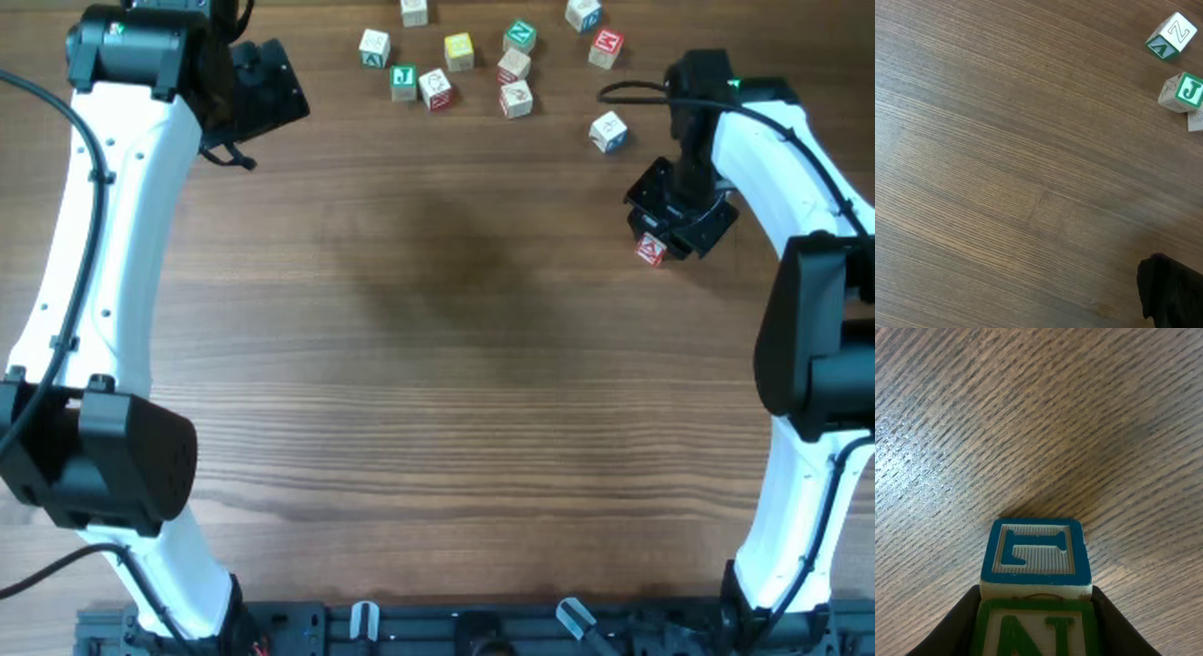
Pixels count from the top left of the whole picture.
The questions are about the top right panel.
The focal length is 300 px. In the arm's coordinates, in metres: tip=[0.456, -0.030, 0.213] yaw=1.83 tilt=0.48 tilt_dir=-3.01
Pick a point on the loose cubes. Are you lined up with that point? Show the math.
Loose cubes: at (1185, 91)
Going straight down, the gripper lands at: (988, 199)
Gap right in the picture ≈ 0.204 m
Gap up in the picture ≈ 0.117 m
Picture right, in the arm's axes = (cos(yaw), sin(yaw)) = (cos(1.83), sin(1.83)) = (-0.256, 0.967)
Picture up, in the arm's axes = (-sin(yaw), cos(yaw)) = (-0.967, -0.256)
Move = gap right * picture right + gap up * picture up = 0.204 * (-0.256, 0.967) + 0.117 * (-0.967, -0.256) = (-0.165, 0.167) m
Target = tip + move = (0.456, -0.030) + (-0.165, 0.167) = (0.291, 0.137) m
Distance to move = sqrt((-0.165)^2 + 0.167^2) = 0.235 m
Lined up (within 0.02 m)? 0.235 >= 0.02, so no
